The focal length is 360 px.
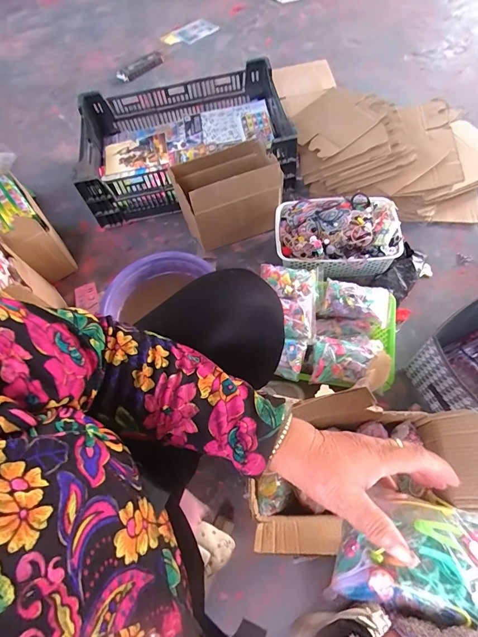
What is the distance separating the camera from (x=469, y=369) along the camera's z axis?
727 millimetres

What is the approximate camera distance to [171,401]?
318 mm

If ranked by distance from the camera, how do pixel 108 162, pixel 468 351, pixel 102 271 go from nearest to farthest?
pixel 468 351 → pixel 102 271 → pixel 108 162

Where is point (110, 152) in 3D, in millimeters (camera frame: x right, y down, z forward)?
(-416, -540, 1154)

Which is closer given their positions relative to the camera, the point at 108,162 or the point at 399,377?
the point at 399,377

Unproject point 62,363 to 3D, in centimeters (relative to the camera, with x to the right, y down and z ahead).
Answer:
(-13.2, 3.4, 26.6)

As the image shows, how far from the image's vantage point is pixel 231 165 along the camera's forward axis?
0.918 m

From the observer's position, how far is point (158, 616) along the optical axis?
0.219 m

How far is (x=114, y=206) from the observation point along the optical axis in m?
1.030

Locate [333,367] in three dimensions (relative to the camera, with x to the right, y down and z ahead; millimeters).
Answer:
(186, 97, 701)

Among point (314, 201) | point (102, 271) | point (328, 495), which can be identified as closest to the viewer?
point (328, 495)

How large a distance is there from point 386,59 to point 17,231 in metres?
1.448

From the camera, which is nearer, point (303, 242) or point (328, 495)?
point (328, 495)

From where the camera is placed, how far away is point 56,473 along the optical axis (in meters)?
0.212

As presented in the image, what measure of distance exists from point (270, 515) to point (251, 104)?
1188 millimetres

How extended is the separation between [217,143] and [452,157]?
2.201ft

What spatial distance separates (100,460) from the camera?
243 millimetres

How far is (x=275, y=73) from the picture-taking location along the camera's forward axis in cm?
122.7

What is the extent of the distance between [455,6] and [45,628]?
2.188 metres

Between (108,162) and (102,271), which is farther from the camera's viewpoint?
(108,162)

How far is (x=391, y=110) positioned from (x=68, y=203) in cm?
105.5

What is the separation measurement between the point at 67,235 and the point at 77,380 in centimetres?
100.5

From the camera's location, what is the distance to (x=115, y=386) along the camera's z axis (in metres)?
0.322
